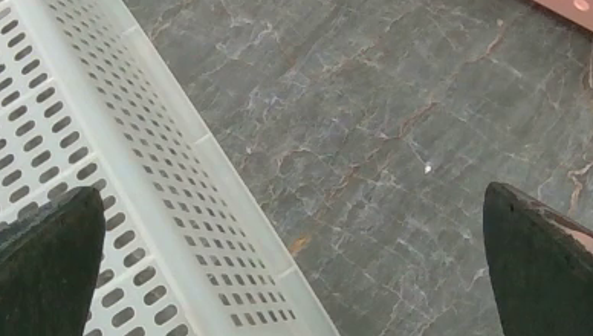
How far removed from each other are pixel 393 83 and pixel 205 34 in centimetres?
12.8

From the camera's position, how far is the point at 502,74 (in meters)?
0.394

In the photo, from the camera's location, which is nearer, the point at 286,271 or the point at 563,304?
the point at 563,304

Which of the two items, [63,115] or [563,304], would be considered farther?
[63,115]

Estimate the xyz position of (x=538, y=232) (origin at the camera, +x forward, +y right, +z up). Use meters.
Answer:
(0.116, 0.042, -0.011)

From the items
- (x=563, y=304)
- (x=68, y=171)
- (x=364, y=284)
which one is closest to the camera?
(x=563, y=304)

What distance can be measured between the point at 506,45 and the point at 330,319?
19.5cm

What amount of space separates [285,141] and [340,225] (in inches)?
2.43

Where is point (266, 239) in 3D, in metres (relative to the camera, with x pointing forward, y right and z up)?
(0.382, -0.017, -0.040)

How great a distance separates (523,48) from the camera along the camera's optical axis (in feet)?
1.304

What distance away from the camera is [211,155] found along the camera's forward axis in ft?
1.317

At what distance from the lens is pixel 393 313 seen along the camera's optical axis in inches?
14.22

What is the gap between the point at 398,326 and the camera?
359 millimetres

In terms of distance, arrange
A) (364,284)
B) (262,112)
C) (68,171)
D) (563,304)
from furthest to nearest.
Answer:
(262,112) > (364,284) > (68,171) > (563,304)

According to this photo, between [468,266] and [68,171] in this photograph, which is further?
[468,266]

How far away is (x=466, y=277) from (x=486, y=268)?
0.47 inches

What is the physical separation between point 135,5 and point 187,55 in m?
0.057

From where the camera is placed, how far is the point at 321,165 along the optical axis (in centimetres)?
39.2

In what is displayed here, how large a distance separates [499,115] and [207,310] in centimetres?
21.1

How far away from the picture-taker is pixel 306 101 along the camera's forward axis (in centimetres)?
40.6

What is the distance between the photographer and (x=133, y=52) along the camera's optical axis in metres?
0.428

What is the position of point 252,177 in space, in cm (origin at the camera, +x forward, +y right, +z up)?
(39.5, -2.6, -0.5)

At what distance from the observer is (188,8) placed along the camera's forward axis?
1.441ft
